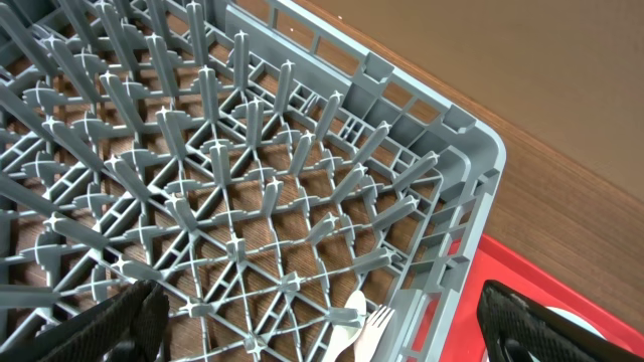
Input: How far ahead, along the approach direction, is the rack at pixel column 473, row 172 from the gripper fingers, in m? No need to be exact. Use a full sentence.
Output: The approach depth from the fingertips to the rack at pixel column 473, row 172 is about 0.23 m.
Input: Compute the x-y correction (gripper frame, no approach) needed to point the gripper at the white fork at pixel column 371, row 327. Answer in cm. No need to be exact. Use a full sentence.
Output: The sideways and vertical offset from the gripper's axis to the white fork at pixel column 371, row 327 is 5 cm to the right and 18 cm down.
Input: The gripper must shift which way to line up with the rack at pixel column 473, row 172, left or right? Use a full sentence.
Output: To grasp the rack at pixel column 473, row 172, the jaws have to slide right.
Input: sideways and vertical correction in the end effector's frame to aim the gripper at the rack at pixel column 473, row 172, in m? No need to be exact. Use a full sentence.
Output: The sideways and vertical offset from the gripper's axis to the rack at pixel column 473, row 172 is 0.16 m to the right and 0.07 m down.
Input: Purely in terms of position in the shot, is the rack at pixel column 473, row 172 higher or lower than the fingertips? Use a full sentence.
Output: The rack at pixel column 473, row 172 is higher in the shot.
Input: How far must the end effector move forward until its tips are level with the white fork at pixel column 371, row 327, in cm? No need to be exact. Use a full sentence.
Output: The approach depth from the fingertips to the white fork at pixel column 371, row 327 is about 14 cm.
